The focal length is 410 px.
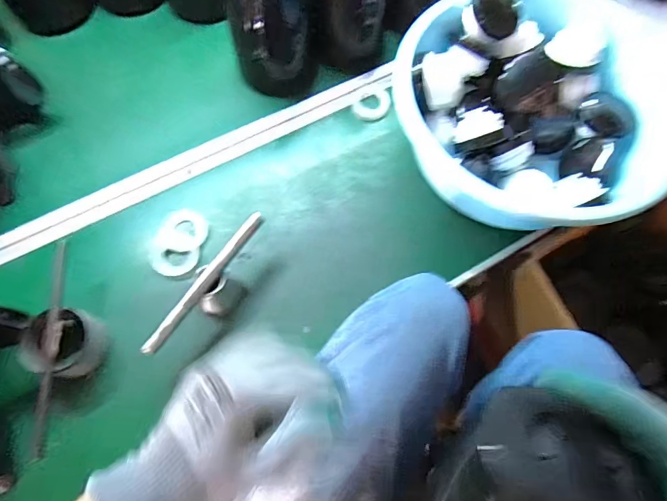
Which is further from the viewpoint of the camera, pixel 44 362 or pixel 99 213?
pixel 99 213

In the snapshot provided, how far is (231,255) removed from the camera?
0.507m

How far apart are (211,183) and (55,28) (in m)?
0.420

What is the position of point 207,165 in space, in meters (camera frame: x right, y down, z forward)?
(-0.190, -0.128, 0.625)

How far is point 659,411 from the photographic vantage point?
0.246 m

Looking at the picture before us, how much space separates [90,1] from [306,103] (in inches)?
17.02

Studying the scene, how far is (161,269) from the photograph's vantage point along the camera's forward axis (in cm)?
55.3

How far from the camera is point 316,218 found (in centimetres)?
59.1

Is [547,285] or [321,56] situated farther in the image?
[321,56]

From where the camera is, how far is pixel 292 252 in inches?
22.78

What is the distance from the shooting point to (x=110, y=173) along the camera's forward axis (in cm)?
71.7

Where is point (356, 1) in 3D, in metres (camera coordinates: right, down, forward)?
(0.036, -0.378, 0.622)

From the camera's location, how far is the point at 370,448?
377 millimetres

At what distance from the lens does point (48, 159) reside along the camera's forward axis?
0.659 m

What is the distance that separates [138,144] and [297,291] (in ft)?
1.348

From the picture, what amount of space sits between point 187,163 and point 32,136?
0.244 meters

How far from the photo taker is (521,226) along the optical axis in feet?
1.755

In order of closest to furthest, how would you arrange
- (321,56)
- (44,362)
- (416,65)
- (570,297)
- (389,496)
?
(389,496)
(44,362)
(416,65)
(321,56)
(570,297)

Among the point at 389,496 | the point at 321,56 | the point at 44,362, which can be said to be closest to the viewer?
the point at 389,496

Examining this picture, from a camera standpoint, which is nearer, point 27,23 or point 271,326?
point 271,326

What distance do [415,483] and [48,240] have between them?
0.554m

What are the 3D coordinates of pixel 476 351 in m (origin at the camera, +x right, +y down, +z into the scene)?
(0.272, 0.192, 0.770)

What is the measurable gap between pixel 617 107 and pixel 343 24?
0.435 metres
